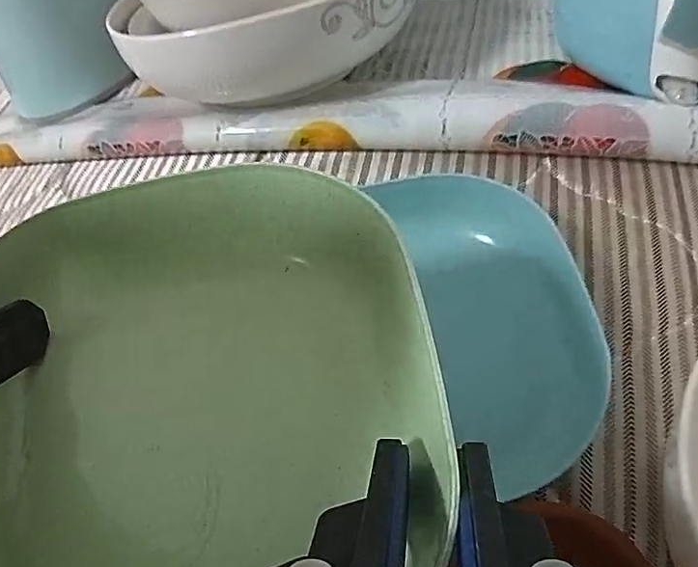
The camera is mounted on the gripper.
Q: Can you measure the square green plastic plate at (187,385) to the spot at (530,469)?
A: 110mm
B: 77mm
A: A: 110mm
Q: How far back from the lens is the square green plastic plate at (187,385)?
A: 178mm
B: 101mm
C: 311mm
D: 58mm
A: A: 178mm
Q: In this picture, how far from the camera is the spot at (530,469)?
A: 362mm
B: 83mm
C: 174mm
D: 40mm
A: C: 174mm
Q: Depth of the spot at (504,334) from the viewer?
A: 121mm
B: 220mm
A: B: 220mm
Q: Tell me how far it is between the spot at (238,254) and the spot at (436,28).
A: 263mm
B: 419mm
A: A: 263mm
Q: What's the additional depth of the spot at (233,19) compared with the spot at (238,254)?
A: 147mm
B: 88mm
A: B: 88mm
